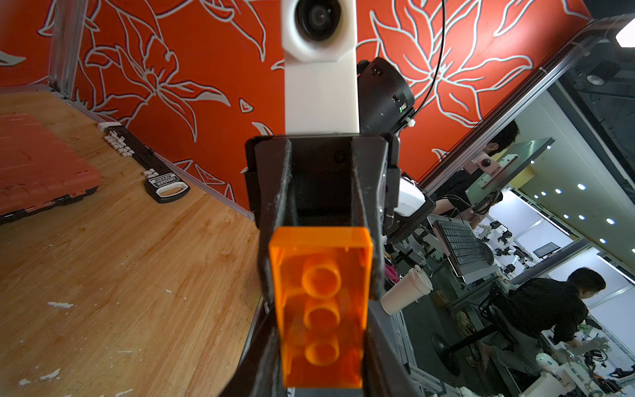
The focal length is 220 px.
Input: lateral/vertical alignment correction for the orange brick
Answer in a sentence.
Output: The offset is 0 cm to the left and 2 cm up.
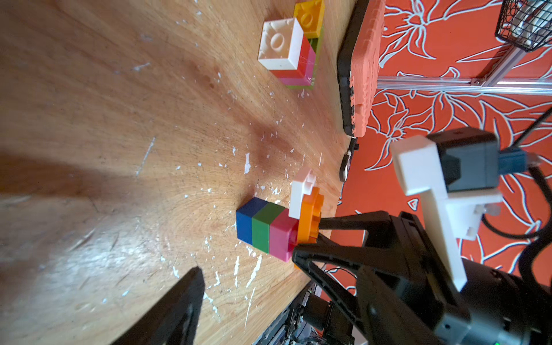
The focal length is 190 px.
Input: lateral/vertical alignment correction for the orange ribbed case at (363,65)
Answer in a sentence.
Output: The offset is 16 cm to the right and 8 cm up.
